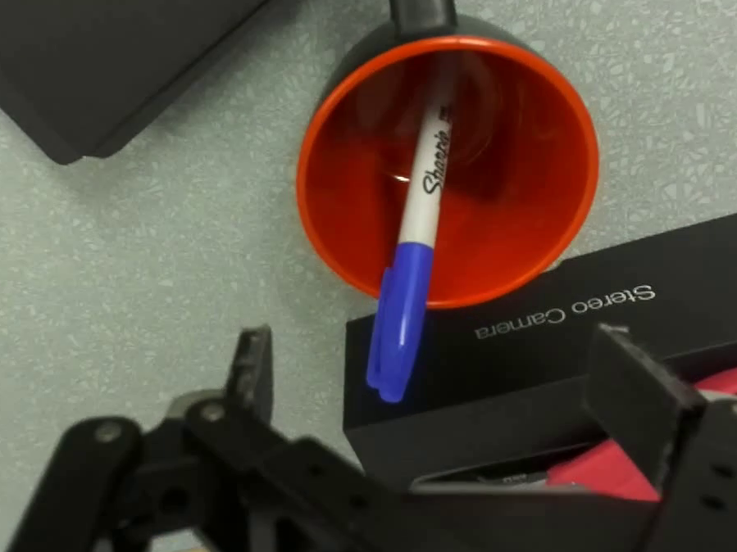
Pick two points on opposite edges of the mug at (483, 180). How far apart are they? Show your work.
True size ≈ 8.3 cm
Edges: (325, 88), (574, 234)
Size in pixels = √((574 - 325)² + (234 - 88)²) = 289 px
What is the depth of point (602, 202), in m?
0.272
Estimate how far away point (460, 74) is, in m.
0.230
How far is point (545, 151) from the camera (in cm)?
19.6
